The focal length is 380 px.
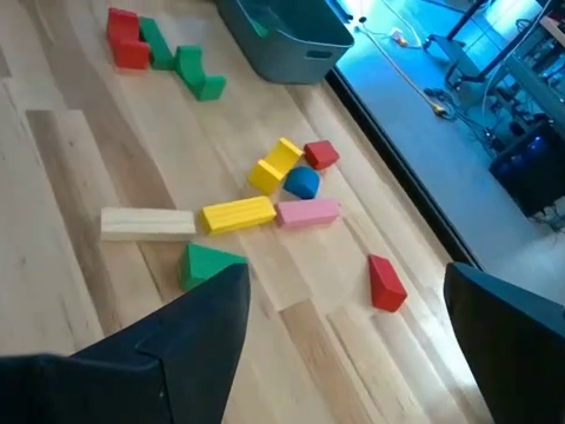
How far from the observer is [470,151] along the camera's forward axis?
8.886 ft

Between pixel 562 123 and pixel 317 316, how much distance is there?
277.7cm

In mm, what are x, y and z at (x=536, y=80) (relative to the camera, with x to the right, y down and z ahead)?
(1794, -930, 2559)

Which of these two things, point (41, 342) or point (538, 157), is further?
point (538, 157)

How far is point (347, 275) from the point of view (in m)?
0.402

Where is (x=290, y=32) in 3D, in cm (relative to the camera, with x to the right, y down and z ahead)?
(1.4, -29.4, 62.9)

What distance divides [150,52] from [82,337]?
30.6 cm

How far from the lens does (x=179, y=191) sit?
37.1 centimetres

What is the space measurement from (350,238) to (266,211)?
10.9 cm

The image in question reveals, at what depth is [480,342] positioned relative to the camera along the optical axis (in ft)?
0.274

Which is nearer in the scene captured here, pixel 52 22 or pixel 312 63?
pixel 52 22

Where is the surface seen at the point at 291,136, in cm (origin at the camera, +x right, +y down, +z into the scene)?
(1.2, -9.7, 49.2)

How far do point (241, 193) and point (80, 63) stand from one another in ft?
0.689

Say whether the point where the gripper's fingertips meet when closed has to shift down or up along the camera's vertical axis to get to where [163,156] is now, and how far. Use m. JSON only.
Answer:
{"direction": "up", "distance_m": 0.073}

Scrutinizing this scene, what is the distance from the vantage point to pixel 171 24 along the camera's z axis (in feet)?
1.676

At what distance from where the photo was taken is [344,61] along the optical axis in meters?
2.571

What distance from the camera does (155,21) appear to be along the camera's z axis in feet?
1.641

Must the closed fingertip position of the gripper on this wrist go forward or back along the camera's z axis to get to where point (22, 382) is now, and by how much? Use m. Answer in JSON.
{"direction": "back", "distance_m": 0.069}

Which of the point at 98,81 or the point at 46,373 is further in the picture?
the point at 98,81

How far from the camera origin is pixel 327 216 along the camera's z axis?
0.418 meters

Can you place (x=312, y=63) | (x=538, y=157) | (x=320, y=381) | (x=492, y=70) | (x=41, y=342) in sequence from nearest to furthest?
1. (x=41, y=342)
2. (x=320, y=381)
3. (x=312, y=63)
4. (x=538, y=157)
5. (x=492, y=70)

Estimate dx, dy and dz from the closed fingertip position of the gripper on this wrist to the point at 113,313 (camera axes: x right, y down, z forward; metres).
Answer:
(-0.141, 0.054, 0.179)

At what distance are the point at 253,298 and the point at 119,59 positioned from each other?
290 millimetres

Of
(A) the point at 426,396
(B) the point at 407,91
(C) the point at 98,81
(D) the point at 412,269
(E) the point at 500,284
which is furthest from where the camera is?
(B) the point at 407,91

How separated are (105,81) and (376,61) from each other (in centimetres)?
273.9

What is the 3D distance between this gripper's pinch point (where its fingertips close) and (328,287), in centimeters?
28.1

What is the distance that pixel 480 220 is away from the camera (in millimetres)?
2259
